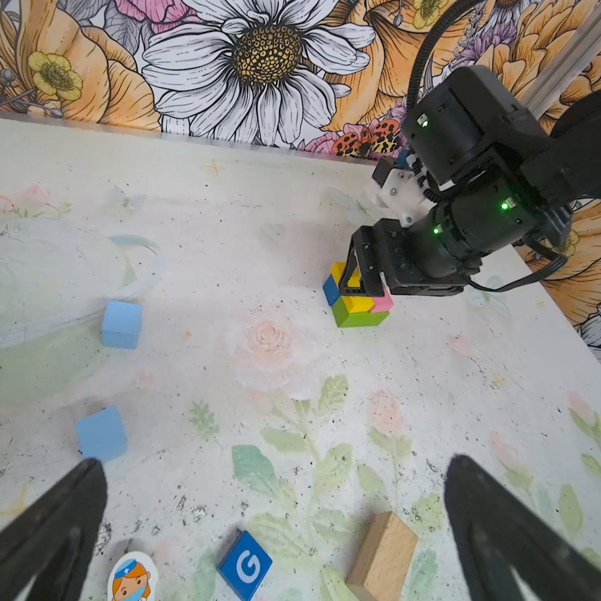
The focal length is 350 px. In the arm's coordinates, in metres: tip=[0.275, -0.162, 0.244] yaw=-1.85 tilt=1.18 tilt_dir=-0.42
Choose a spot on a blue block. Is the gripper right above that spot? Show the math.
Blue block: at (246, 562)
Spot straight below the gripper: (176, 554)
Error right in the image: about 0.050 m
Error up in the image: about -0.005 m
Image right, in the arm's axes = (cos(yaw), sin(yaw)) = (cos(-1.85), sin(-1.85)) = (-0.276, -0.961)
Image up, in the arm's axes = (-sin(yaw), cos(yaw)) = (0.961, -0.276)
Move = error right * image right + error up * image up = 0.050 * (-0.276, -0.961) + (-0.005) * (0.961, -0.276) = (-0.019, -0.047) m
Goal = tip + move = (0.275, -0.162) + (-0.019, -0.047) = (0.256, -0.209) m
Distance to move = sqrt((-0.019)^2 + (-0.047)^2) = 0.051 m
Lined up (within 0.02 m)? 0.051 >= 0.02, so no
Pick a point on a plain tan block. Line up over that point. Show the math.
Plain tan block: at (378, 573)
Spot straight below the gripper: (176, 554)
Error right in the image: about 0.154 m
Error up in the image: about -0.012 m
Image right, in the arm's axes = (cos(yaw), sin(yaw)) = (cos(-1.85), sin(-1.85)) = (-0.276, -0.961)
Image up, in the arm's axes = (-sin(yaw), cos(yaw)) = (0.961, -0.276)
Move = error right * image right + error up * image up = 0.154 * (-0.276, -0.961) + (-0.012) * (0.961, -0.276) = (-0.054, -0.145) m
Goal = tip + move = (0.275, -0.162) + (-0.054, -0.145) = (0.221, -0.307) m
Distance to move = sqrt((-0.054)^2 + (-0.145)^2) = 0.155 m
Lined up already (within 0.02 m)? 0.155 >= 0.02, so no
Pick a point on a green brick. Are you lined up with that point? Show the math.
Green brick: at (347, 320)
Spot straight below the gripper: (176, 554)
Error right in the image: about 0.162 m
Error up in the image: about 0.214 m
Image right, in the arm's axes = (cos(yaw), sin(yaw)) = (cos(-1.85), sin(-1.85)) = (-0.276, -0.961)
Image up, in the arm's axes = (-sin(yaw), cos(yaw)) = (0.961, -0.276)
Move = error right * image right + error up * image up = 0.162 * (-0.276, -0.961) + 0.214 * (0.961, -0.276) = (0.161, -0.215) m
Goal = tip + move = (0.275, -0.162) + (0.161, -0.215) = (0.436, -0.377) m
Distance to move = sqrt(0.161^2 + (-0.215)^2) = 0.269 m
Lined up (within 0.02 m)? 0.269 >= 0.02, so no
